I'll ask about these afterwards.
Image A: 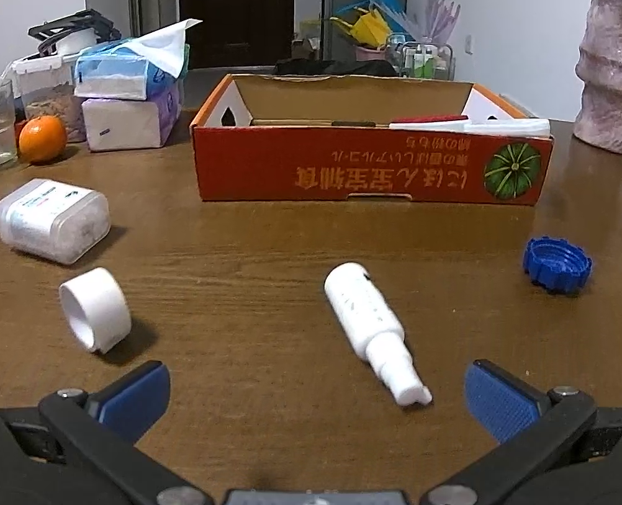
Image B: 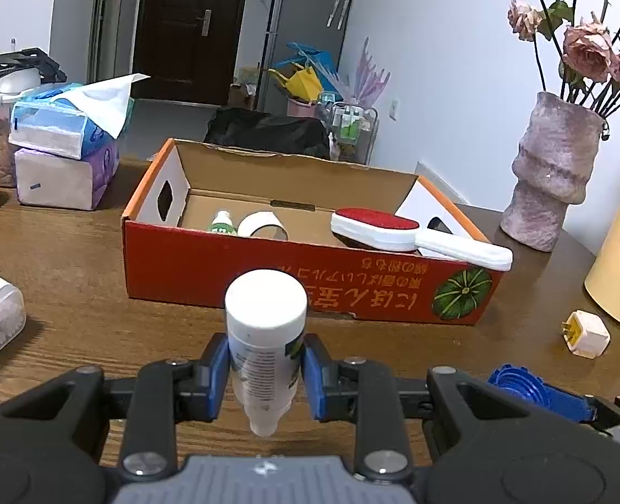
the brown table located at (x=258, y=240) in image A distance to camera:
35.8 cm.
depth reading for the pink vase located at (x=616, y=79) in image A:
52.3 cm.
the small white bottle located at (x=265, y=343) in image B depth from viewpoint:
11.7 cm.
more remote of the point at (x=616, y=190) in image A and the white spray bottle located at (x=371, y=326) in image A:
The point at (x=616, y=190) in image A.
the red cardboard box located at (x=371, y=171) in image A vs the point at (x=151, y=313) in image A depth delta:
11.2 cm.
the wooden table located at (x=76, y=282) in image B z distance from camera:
30.7 cm.
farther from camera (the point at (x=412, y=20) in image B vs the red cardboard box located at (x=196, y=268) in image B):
The point at (x=412, y=20) in image B.
